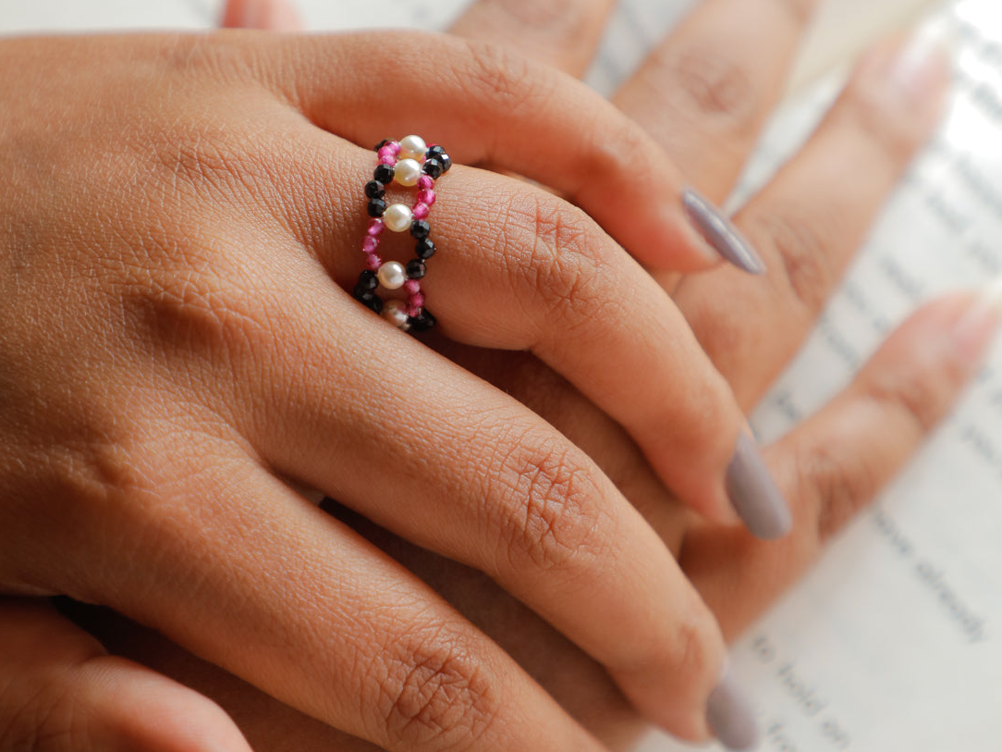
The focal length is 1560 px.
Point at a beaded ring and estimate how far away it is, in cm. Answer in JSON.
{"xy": [398, 220], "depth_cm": 15.2}
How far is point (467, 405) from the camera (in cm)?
15.3
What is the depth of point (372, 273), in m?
0.154
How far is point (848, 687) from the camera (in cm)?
19.2
